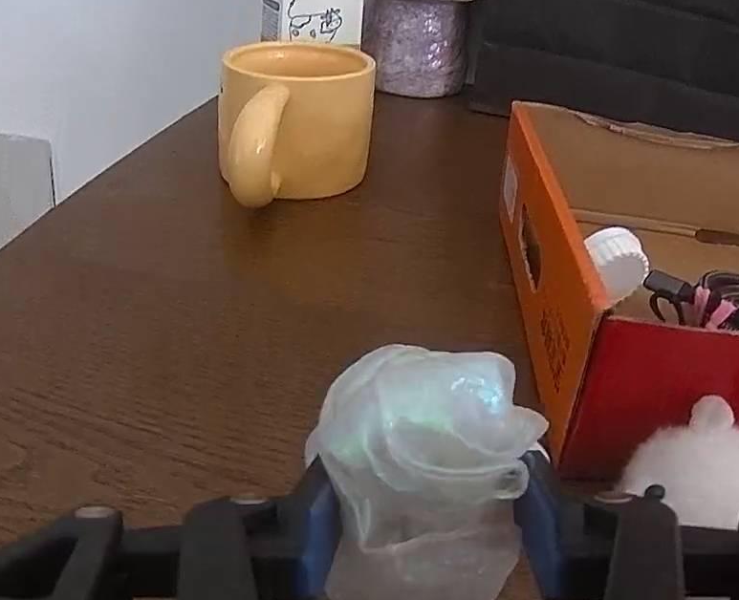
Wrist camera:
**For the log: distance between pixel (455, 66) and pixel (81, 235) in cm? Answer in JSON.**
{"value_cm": 38.6}

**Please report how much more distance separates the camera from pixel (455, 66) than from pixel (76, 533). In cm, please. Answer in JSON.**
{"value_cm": 53.2}

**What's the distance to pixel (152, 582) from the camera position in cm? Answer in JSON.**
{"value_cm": 9.4}

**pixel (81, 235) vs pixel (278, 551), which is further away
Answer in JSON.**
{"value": "pixel (81, 235)"}

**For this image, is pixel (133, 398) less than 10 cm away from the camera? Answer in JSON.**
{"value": false}

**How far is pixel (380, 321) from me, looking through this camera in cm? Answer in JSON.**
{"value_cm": 32.4}

